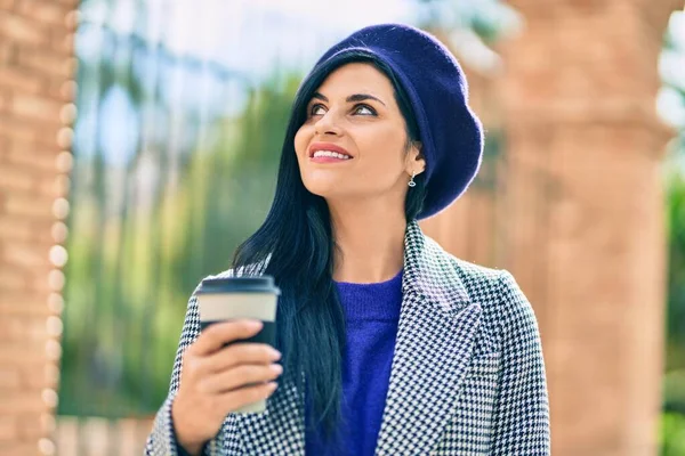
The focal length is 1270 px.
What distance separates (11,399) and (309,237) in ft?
7.65

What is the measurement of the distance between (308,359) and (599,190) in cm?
567

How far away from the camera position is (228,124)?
18.6 ft

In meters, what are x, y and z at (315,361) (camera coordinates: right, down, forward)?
(-0.05, 0.23, 2.22)

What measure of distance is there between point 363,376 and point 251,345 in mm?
465

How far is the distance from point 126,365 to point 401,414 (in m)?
3.08

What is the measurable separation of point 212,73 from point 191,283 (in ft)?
3.08

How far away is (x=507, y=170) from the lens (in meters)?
7.88

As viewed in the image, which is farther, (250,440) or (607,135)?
(607,135)

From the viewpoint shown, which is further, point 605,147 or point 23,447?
point 605,147

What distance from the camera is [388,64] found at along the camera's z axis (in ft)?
7.80

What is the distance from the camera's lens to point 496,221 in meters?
7.98

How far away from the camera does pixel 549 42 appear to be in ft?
25.4

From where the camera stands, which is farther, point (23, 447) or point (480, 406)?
point (23, 447)

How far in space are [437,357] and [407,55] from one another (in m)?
0.58

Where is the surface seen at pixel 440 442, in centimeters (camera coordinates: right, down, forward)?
(18, 39, 228)

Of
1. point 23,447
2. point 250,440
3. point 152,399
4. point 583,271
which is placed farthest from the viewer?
point 583,271

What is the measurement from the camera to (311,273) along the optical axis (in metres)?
2.37

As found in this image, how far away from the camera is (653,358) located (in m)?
8.17

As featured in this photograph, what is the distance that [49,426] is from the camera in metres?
4.52

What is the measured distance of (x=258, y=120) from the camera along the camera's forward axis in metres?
5.94

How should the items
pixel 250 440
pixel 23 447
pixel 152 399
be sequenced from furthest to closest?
pixel 152 399 > pixel 23 447 > pixel 250 440

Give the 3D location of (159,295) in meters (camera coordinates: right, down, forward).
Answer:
(-0.79, 0.29, 5.46)
